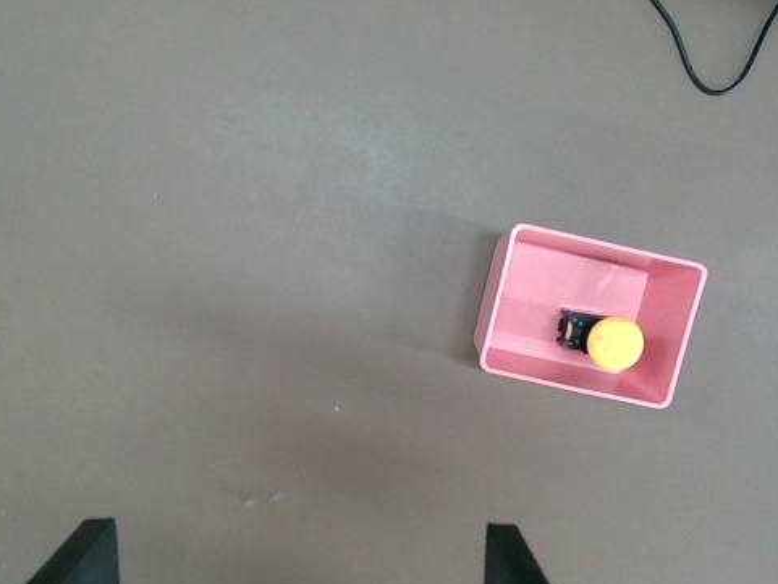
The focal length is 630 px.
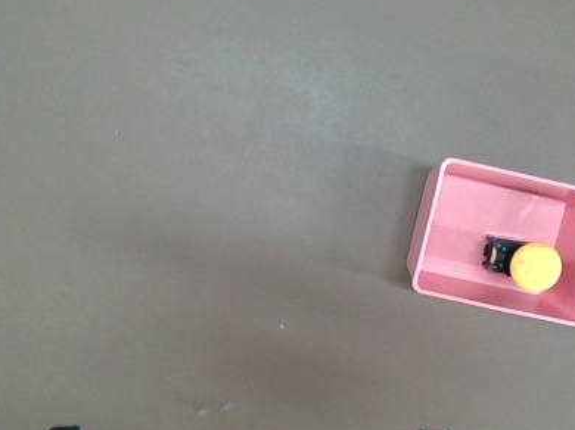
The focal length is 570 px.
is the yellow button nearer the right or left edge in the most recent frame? Right.
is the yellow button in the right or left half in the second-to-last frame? Right.
